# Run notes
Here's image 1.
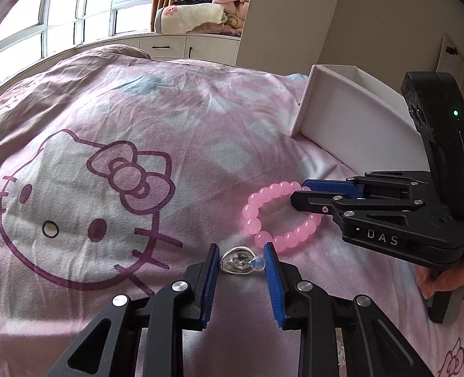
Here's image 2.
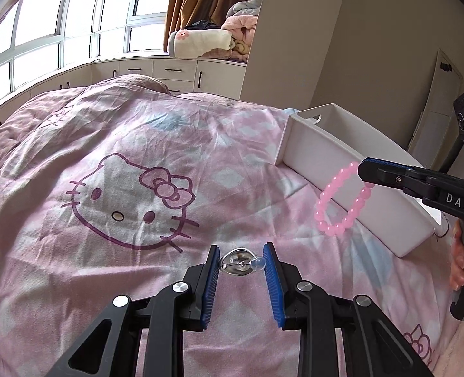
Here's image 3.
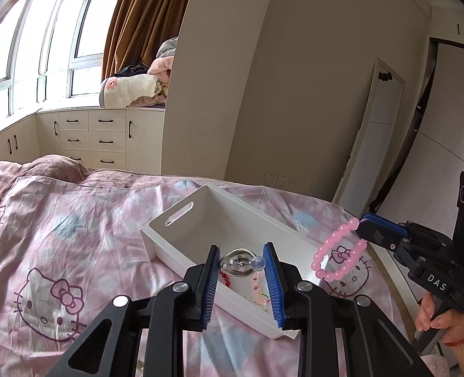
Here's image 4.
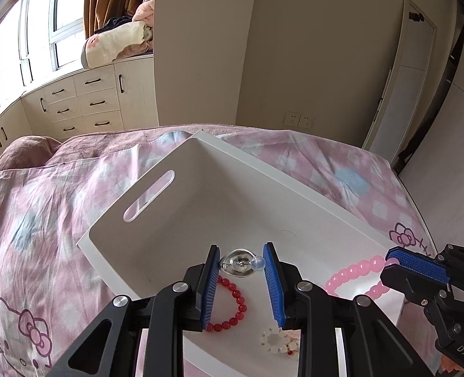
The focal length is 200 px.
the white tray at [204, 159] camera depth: 24 cm
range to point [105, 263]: 13 cm
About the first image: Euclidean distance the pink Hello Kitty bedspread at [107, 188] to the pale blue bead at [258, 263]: 11 cm
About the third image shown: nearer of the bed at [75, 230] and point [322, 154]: the bed at [75, 230]
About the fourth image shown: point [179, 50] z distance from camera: 64 cm
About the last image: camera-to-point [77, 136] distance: 38 cm
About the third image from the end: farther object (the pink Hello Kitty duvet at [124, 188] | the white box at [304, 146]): the white box
